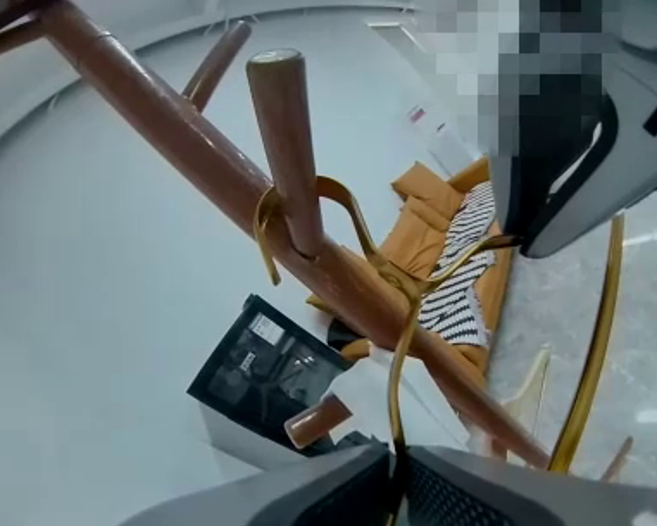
distance camera to the spot at <161, 233> (millimeters) ... 1199
line length the spot at <471, 485> to the spot at <225, 97> (millimeters) ... 2045
point-to-point distance the spot at <494, 300>–the spot at <369, 392> (millimeters) ... 1144
the spot at <494, 300> vs the spot at <509, 235> nearer ... spot at <509, 235>
camera depth of the spot at <402, 87> (millimeters) ... 2539
more distant: the spot at <369, 392> or the spot at <225, 97> ... spot at <225, 97>
lens-to-spot at <471, 485> distance (millimeters) ... 49
